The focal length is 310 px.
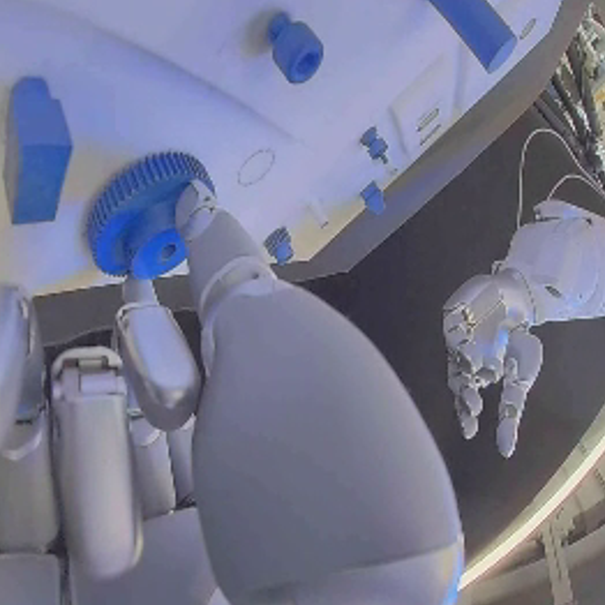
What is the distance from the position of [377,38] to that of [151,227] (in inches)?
4.44

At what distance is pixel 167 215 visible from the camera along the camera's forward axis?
11.2 cm

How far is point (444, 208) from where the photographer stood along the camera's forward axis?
793 millimetres

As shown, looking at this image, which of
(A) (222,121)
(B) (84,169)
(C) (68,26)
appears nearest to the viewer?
(C) (68,26)

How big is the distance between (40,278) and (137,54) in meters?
0.097

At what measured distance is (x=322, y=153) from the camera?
0.649 feet

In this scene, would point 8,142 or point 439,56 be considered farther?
point 439,56

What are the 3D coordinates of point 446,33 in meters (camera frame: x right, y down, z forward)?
(0.096, -0.131, 0.161)

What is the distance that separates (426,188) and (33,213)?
61.2 centimetres

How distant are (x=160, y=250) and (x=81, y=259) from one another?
0.043 m

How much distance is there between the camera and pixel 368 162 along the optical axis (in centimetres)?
26.6

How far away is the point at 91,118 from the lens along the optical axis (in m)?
0.074

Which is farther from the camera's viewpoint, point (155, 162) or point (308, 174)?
point (308, 174)

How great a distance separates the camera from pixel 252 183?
173mm

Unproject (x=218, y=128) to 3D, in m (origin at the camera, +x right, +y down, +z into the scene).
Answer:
(-0.032, -0.058, 0.118)

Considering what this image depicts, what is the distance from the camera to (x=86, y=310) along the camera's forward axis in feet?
0.536

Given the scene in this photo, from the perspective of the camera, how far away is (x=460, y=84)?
0.776 feet

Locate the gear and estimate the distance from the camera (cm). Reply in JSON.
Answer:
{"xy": [146, 218], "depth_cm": 10.8}
